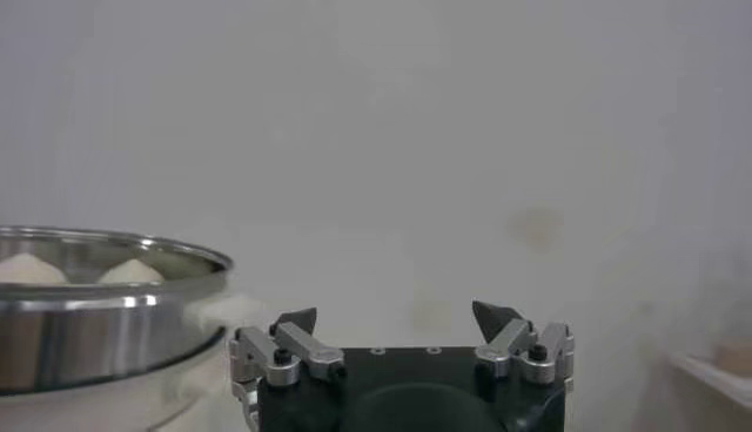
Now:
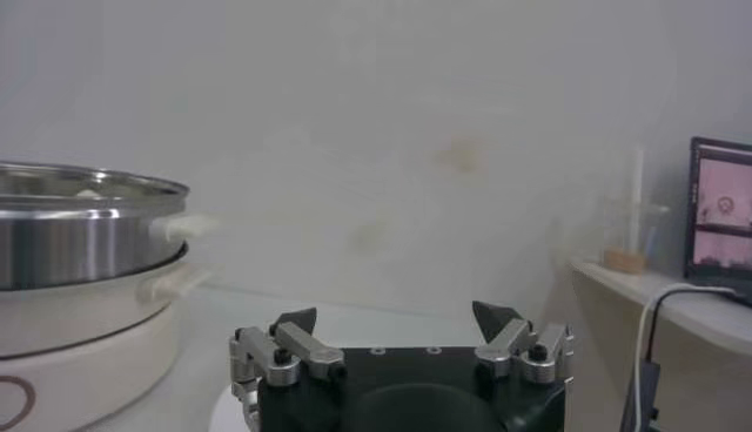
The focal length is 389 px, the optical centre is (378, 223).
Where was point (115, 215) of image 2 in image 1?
[150, 302]
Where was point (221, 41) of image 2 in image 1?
[282, 110]
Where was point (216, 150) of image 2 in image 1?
[270, 217]
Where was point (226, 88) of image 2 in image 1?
[283, 155]
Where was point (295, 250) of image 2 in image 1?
[344, 324]
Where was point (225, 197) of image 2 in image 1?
[275, 265]
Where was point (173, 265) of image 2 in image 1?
[205, 355]
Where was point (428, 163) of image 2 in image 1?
[492, 235]
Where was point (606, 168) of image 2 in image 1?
[708, 244]
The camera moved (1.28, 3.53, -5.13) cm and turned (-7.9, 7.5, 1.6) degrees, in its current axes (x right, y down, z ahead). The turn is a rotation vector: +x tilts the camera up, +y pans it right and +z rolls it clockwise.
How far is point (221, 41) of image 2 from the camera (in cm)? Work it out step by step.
Match in image 1: (282, 110)
Lens distortion: small
Without the rotation = (282, 110) rotated by (7.9, -7.5, -1.6) degrees = (215, 46)
Disparity in x = 215 − 221 = -6 px, too small to triangulate
Depth by eye ≈ 68.6 cm
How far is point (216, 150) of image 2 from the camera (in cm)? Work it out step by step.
Match in image 1: (270, 217)
Lens distortion: small
Without the rotation = (270, 217) rotated by (7.9, -7.5, -1.6) degrees = (210, 165)
Disparity in y = 165 − 150 = 15 px
Pixels from centre = 165 − 223 = -58 px
Depth = (focal length × move down − pixels from centre × move ahead) ÷ disparity = (389 × 3.53 − (-58) × (-5.13)) ÷ 15 = (1373.17 − 297.54) ÷ 15 = 1075.63 ÷ 15 = 71.7 cm
